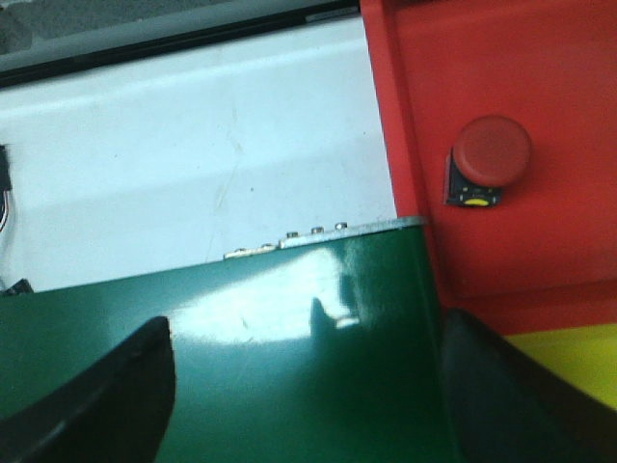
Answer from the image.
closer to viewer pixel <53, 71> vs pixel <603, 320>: pixel <603, 320>
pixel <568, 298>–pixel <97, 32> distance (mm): 347
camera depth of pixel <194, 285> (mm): 260
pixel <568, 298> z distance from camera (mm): 274
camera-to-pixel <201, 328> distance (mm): 256
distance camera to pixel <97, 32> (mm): 332
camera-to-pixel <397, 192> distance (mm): 291
